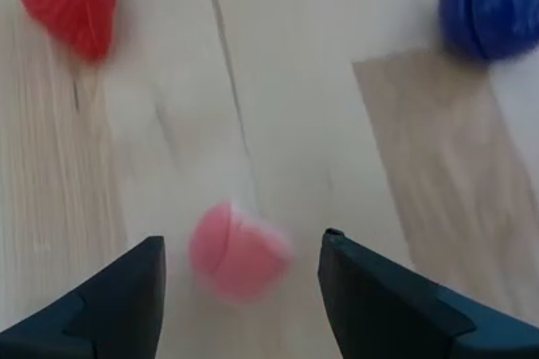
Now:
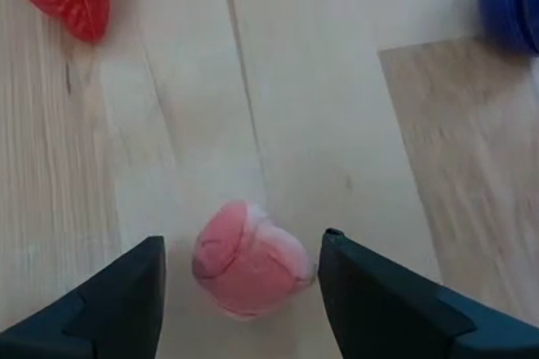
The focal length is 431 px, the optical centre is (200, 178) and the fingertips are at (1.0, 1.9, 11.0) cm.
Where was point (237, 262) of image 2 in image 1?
[230, 252]
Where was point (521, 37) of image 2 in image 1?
[475, 48]
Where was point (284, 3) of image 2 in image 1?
[267, 22]
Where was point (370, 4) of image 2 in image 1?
[343, 21]
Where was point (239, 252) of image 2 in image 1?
[231, 243]
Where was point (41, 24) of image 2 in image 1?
[51, 49]
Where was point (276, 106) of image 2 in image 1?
[262, 115]
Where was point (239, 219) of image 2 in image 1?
[230, 216]
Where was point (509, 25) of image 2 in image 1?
[463, 38]
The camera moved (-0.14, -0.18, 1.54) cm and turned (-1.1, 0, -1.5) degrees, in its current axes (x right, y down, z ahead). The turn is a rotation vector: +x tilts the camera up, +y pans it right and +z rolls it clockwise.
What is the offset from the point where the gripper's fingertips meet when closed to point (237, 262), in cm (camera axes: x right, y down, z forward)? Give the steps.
Match in image 1: (230, 252)
Lens distortion: small
Without the rotation = (230, 252) rotated by (1.1, 0, 1.5) degrees = (228, 244)
Disparity in y = 244 − 262 = -18 px
Pixels from centre = 244 − 178 = 66 px
Depth = (focal length × move down − pixels from centre × move ahead) ÷ disparity = (431 × (-0.18) − 66 × 1.54) ÷ (-18) = (-77.58 − 101.64) ÷ (-18) = -179.22 ÷ (-18) = 10.0 cm
Right of the camera = (x − centre x) × depth ÷ focal length = (237 − 200) × 10.0 ÷ 431 = 0.9 cm
Down from the camera = (y − centre y) × depth ÷ focal length = (262 − 178) × 10.0 ÷ 431 = 1.9 cm
From the fingertips = (right, down, depth) − fingertips = (0.9, 1.9, 10.0) − (1.0, 1.9, 11.0) = (-0.1, 0.0, -1.0) cm
Between the fingers? yes
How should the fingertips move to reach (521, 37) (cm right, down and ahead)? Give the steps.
Match in image 1: (475, 48)
Lens distortion: small
Without the rotation = (475, 48) rotated by (1.1, 0, 1.5) degrees = (480, 46)
Disparity in x = 480 − 521 = -41 px
Pixels from centre = 480 − 200 = 280 px
Depth = (focal length × move right − pixels from centre × move ahead) ÷ disparity = (431 × (-0.14) − 280 × 1.54) ÷ (-41) = (-60.34 − 431.2) ÷ (-41) = -491.54 ÷ (-41) = 12.0 cm
Right of the camera ≈ 9.1 cm
Down from the camera ≈ -4.0 cm
From the fingertips = (right, down, depth) − fingertips = (9.1, -4.0, 12.0) − (1.0, 1.9, 11.0) = (8.1, -5.9, 1.0) cm
Between the fingers? no
